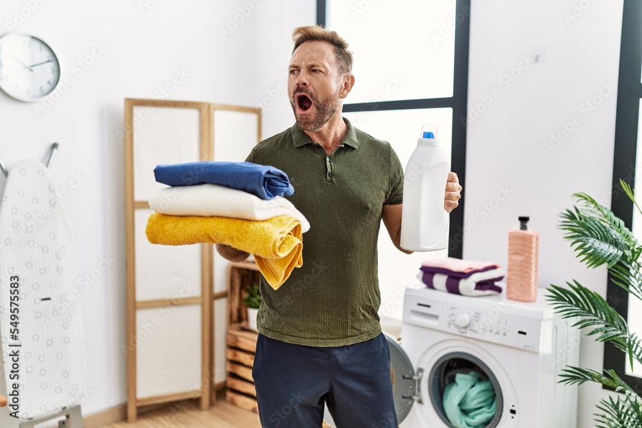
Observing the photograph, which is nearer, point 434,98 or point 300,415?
point 300,415

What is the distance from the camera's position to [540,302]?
6.87 ft

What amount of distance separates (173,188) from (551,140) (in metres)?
1.73

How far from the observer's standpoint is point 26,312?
2291mm

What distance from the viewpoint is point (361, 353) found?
1.41m

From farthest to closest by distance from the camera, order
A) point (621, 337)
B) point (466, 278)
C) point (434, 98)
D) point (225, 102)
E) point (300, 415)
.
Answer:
point (225, 102) → point (434, 98) → point (466, 278) → point (621, 337) → point (300, 415)

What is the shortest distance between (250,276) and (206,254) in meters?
0.38

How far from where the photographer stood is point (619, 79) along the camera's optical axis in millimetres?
2113

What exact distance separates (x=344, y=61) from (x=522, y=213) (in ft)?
4.18

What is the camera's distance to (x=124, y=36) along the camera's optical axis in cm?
274

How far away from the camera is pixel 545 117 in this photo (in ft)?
7.54

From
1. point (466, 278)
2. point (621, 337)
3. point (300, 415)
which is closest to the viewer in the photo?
point (300, 415)

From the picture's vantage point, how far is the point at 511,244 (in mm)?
2172

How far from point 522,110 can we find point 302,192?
1.40m

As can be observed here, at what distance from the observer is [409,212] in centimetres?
138

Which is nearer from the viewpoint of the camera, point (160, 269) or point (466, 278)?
point (466, 278)

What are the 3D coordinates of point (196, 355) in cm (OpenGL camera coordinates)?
(-67, -77, -292)

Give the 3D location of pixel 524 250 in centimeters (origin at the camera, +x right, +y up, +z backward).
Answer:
(80, -14, -213)

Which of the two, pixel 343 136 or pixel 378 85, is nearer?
pixel 343 136

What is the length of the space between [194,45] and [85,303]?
59.2 inches

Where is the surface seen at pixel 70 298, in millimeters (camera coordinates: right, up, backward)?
(-1128, -382, -2441)

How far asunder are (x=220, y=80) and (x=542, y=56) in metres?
1.77

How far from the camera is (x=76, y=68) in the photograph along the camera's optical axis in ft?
8.46
